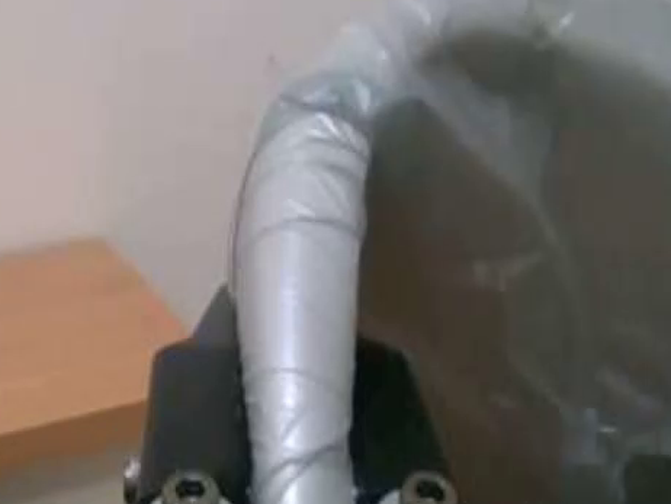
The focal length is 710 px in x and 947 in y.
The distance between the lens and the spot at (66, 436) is 269 mm.
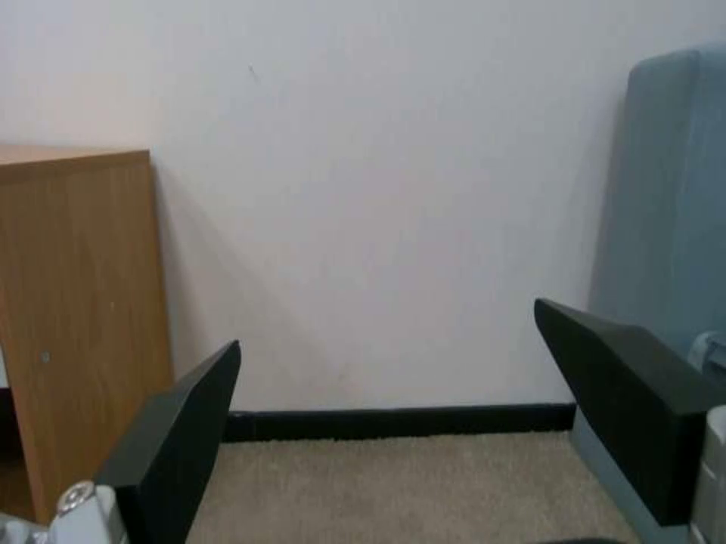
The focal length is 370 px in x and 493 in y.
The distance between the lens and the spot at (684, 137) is 508 mm.
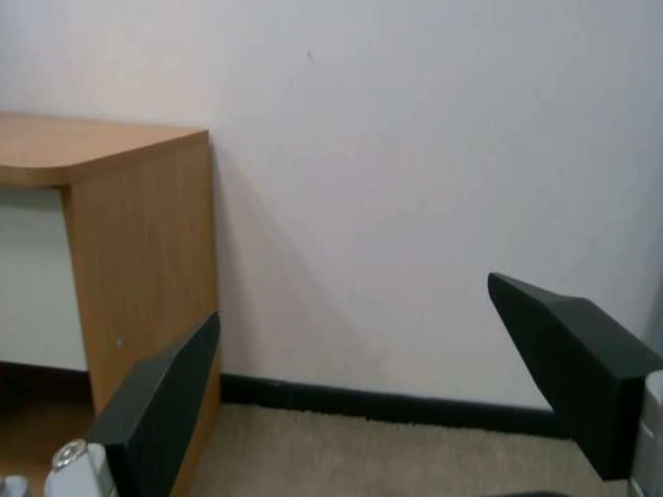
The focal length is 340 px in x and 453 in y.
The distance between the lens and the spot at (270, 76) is 563 mm.
